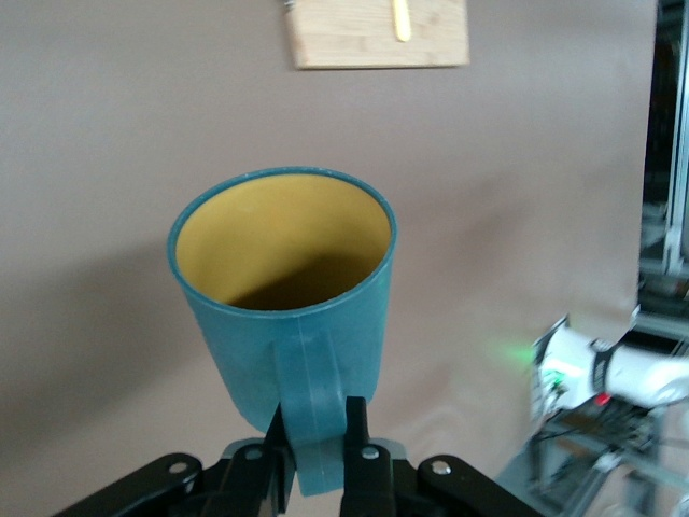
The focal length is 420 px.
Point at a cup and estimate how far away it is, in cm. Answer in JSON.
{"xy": [281, 253], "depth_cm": 18.1}
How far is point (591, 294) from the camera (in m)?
1.231
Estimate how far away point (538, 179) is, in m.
0.918
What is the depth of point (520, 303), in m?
0.942
